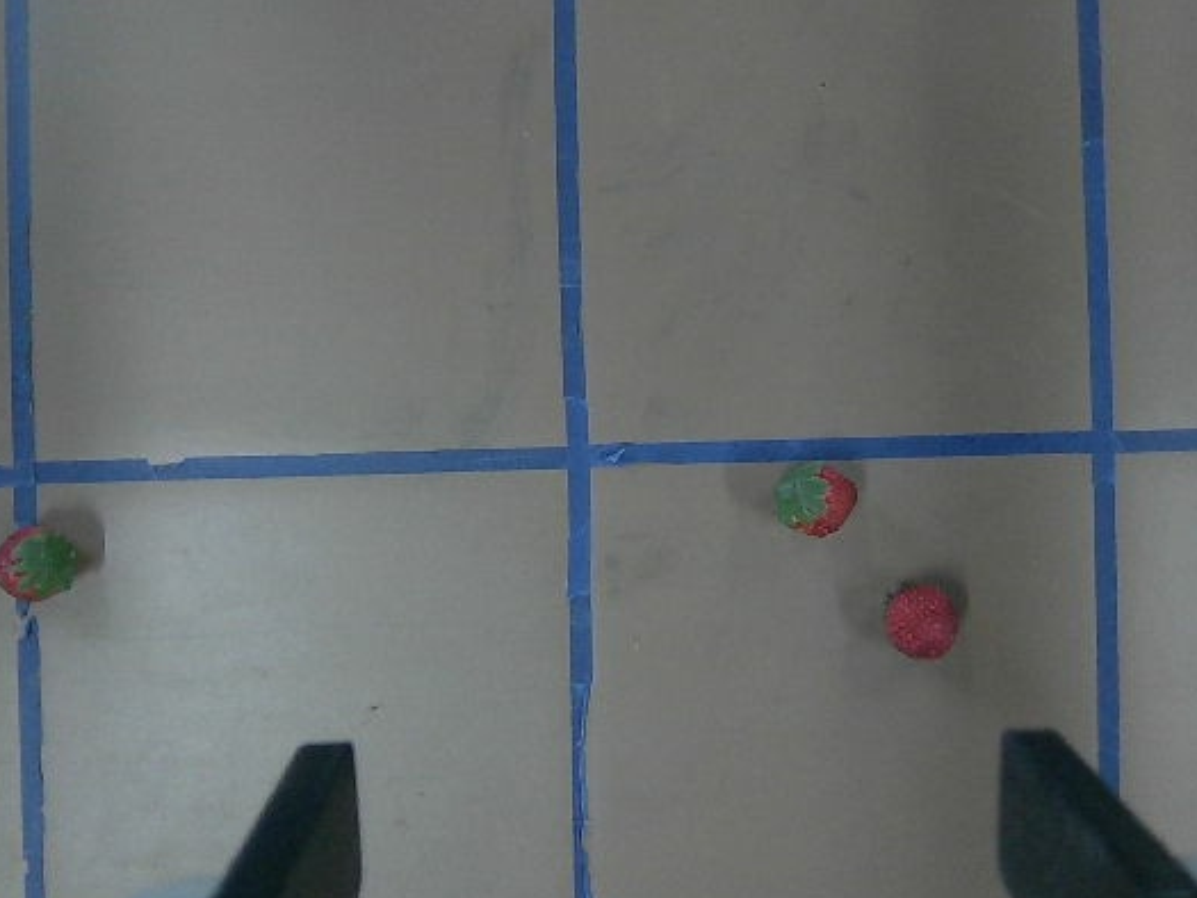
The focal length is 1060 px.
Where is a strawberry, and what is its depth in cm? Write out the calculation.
Position in the image: (812, 493)
Edges: (779, 482), (847, 515)
Size in the image = √((847 − 779)² + (515 − 482)²) = 76 px
Actual size ≈ 3.1 cm
Depth = focal length × actual size ÷ size in the image = 1060 × 3.1 ÷ 76 = 43.2 cm
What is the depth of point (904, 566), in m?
0.472
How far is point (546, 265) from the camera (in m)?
0.466
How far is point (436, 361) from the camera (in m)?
0.466
